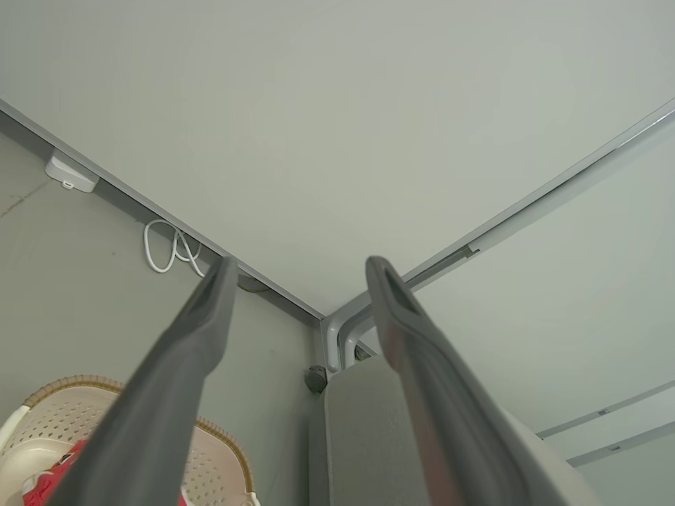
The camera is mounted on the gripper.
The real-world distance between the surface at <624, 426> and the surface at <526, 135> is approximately 50 in.
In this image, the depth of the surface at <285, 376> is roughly 33 in.
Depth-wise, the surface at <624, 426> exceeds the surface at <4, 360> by 34 in.
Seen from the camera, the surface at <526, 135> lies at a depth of 27 in.
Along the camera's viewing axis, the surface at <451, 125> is 26 in out.
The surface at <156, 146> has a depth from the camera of 25 in.
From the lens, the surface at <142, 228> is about 29 in away.
